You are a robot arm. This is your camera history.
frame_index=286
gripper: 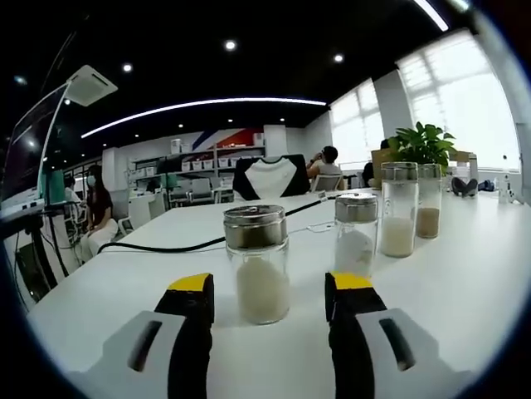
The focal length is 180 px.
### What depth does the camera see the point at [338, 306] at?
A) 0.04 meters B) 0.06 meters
B

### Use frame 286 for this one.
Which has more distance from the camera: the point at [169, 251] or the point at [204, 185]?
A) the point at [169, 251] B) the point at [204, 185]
B

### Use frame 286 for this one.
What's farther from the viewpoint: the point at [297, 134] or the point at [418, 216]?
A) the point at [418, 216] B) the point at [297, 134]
B

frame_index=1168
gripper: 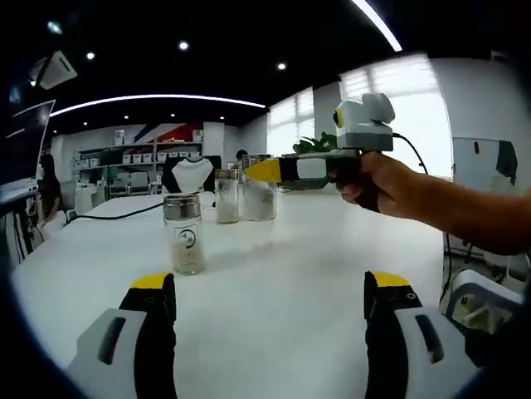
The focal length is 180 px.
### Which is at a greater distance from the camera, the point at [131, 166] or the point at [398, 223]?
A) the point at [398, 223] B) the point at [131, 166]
B

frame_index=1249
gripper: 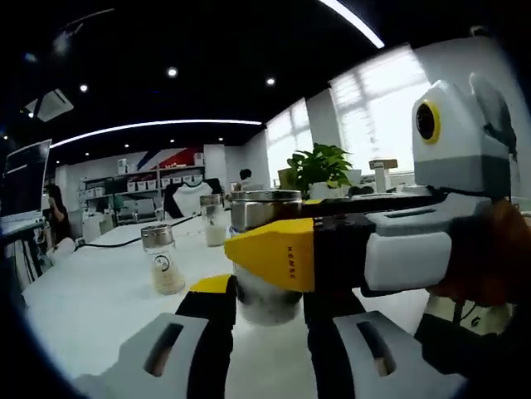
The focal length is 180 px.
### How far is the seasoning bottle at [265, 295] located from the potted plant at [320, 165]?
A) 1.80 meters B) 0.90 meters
B

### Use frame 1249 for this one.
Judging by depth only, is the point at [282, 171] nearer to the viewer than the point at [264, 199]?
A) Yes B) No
B

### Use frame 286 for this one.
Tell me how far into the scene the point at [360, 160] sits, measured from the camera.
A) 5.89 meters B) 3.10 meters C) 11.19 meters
B

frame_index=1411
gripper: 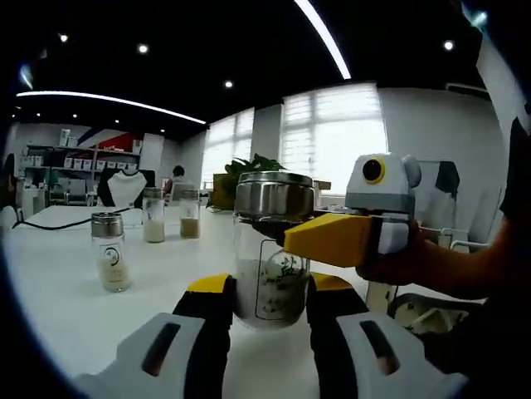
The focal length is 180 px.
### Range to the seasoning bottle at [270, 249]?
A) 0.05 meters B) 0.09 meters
B

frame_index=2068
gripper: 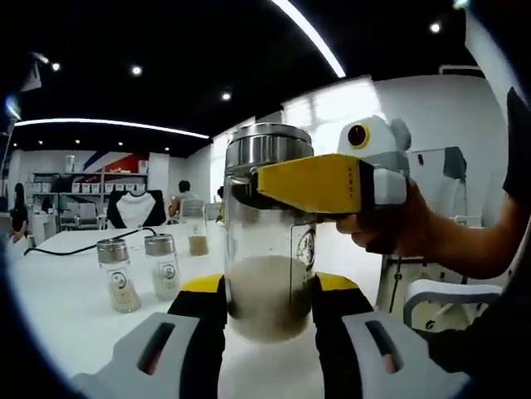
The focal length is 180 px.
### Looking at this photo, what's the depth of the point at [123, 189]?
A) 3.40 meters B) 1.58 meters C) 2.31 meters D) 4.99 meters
A

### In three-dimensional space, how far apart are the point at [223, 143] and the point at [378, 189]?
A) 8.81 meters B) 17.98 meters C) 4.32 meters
C

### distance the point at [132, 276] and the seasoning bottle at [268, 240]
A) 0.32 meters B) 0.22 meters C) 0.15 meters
A

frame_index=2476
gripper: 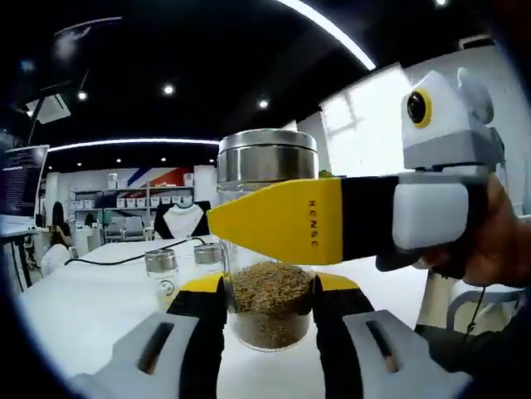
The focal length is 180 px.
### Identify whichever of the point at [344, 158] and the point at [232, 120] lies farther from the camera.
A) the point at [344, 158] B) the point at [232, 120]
B

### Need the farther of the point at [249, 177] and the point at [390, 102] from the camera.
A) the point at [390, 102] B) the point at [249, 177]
A

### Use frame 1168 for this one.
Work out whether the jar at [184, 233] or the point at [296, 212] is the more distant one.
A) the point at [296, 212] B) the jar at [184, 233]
A

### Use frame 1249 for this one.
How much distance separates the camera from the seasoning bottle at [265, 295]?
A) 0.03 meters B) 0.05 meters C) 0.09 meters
C

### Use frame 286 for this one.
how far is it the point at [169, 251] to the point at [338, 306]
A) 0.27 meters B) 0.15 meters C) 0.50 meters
A

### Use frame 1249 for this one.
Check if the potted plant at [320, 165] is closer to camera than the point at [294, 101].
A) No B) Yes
B

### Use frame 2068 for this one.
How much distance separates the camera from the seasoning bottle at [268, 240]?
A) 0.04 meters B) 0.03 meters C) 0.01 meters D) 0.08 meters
D

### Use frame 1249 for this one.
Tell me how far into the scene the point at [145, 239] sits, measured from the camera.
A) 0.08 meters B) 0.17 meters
B

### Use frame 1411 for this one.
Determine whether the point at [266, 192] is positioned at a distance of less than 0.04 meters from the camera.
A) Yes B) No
B

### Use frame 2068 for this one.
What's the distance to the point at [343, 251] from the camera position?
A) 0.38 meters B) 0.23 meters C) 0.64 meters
A

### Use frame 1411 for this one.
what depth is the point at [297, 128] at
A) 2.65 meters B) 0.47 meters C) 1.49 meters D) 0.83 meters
A

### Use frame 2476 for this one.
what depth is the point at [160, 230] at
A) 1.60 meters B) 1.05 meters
B

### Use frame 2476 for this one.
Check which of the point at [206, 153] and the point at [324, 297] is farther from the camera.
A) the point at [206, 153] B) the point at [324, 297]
A

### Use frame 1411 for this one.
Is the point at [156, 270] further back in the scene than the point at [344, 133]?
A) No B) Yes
A

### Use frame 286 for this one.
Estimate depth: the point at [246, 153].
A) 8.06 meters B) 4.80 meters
B

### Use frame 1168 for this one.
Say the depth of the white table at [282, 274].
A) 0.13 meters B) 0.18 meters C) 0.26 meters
B

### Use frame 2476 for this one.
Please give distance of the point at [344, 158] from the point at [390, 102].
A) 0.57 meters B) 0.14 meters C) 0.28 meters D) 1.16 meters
D

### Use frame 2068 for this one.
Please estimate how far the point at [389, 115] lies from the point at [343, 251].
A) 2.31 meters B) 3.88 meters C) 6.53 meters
A

